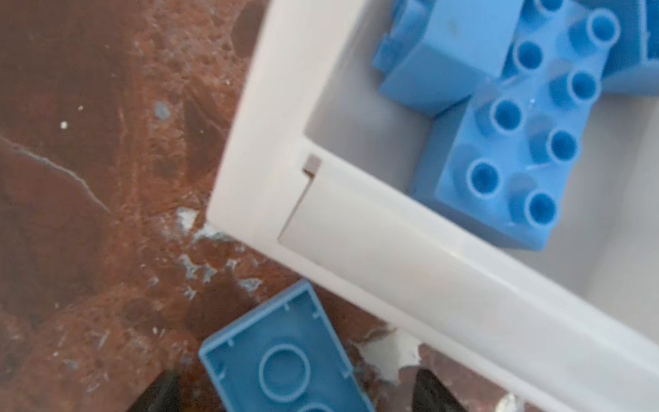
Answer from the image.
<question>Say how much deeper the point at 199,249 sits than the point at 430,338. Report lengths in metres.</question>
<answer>0.021m</answer>
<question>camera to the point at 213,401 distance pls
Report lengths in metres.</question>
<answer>0.099m</answer>
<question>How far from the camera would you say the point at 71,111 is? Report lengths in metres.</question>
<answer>0.093m</answer>
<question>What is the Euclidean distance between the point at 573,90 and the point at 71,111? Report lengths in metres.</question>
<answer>0.137m</answer>
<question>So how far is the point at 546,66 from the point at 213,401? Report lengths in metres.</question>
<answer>0.122m</answer>
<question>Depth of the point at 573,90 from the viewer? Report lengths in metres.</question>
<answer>0.098m</answer>
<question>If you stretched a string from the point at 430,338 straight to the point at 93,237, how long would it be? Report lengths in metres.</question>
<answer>0.090m</answer>
